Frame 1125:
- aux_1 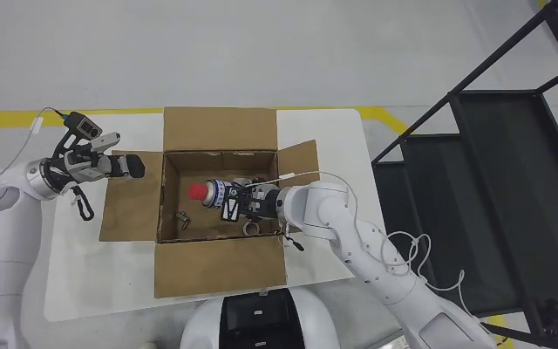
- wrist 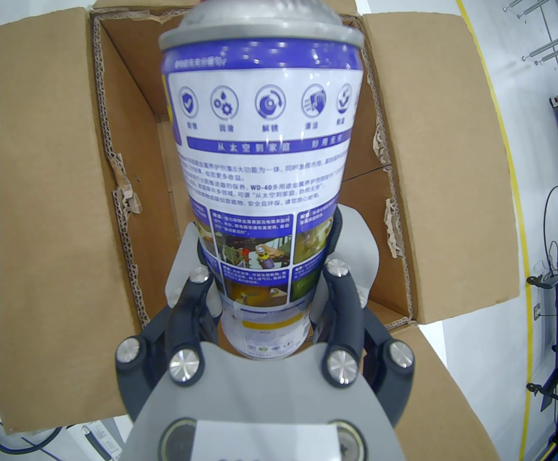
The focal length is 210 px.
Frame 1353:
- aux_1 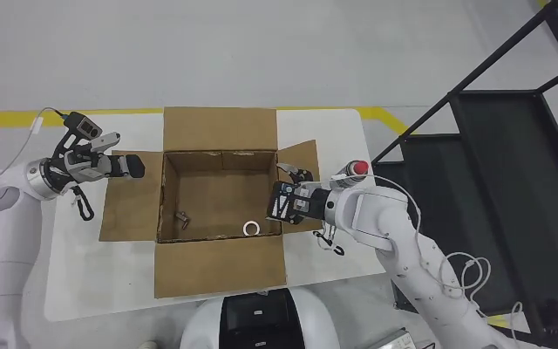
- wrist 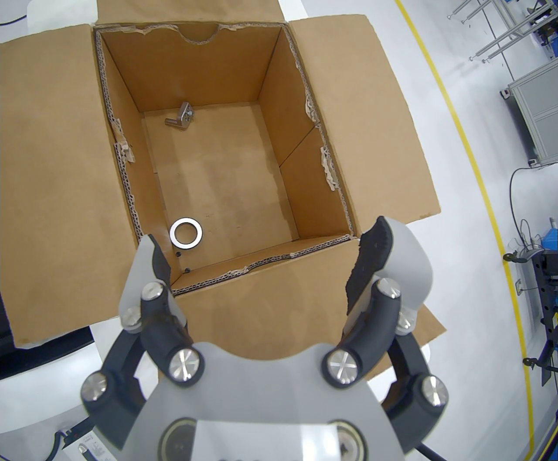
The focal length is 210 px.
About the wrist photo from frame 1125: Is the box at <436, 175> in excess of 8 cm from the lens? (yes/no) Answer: Yes.
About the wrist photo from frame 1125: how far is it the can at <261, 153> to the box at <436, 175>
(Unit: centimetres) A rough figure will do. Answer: Close to 20 cm.
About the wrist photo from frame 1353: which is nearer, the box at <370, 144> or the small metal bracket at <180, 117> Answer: The box is closer to the camera.
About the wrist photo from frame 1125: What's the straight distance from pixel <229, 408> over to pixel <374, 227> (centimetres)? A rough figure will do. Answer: 21 cm or so.
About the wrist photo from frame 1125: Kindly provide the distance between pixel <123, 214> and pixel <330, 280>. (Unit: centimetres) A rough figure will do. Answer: Roughly 14 cm.
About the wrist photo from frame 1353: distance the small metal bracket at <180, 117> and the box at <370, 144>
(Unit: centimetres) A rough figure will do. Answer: Around 30 cm, point to point.
